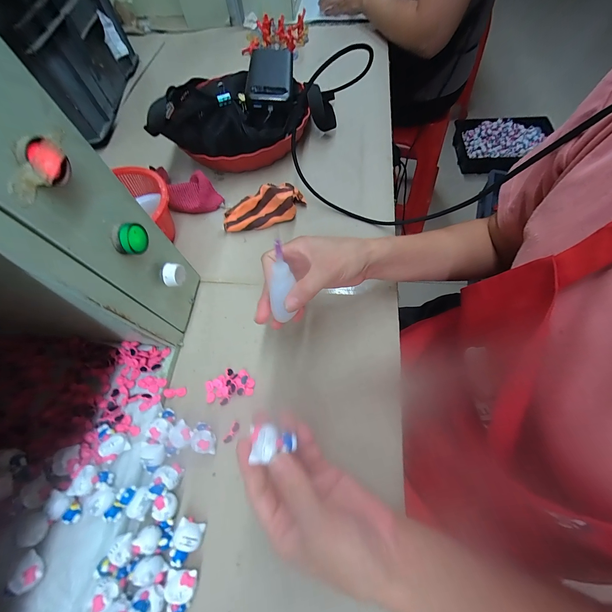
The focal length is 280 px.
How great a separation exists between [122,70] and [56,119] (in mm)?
628

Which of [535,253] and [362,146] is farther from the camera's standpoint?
[362,146]

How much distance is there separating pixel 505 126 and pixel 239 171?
1.567 meters

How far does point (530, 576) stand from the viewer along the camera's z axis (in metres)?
0.221

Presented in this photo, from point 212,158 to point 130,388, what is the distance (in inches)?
13.71

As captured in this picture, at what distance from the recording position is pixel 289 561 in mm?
192

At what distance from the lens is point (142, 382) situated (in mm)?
322

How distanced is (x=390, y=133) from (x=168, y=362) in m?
0.522

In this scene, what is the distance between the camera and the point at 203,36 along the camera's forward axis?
2.322ft

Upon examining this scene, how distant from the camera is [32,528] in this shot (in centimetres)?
26.0

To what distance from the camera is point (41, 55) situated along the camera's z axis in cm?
41.9

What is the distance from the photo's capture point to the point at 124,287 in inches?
10.29

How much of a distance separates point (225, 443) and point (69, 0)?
749 millimetres

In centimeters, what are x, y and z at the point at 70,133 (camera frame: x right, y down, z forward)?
(-16.9, -12.3, 20.2)

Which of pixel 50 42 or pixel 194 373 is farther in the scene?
pixel 50 42

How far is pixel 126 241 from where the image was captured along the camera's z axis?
0.808ft

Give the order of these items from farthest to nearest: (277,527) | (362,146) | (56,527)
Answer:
(362,146) > (56,527) > (277,527)

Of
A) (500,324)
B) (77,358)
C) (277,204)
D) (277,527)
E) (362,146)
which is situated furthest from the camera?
(362,146)

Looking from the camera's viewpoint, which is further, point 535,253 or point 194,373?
point 194,373

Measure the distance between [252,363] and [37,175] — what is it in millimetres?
245

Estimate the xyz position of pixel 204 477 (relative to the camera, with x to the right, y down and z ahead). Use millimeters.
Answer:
(-106, 179, 293)

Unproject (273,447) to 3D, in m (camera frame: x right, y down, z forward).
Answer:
(-0.024, 0.104, 0.208)

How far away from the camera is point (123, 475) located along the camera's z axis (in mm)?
288
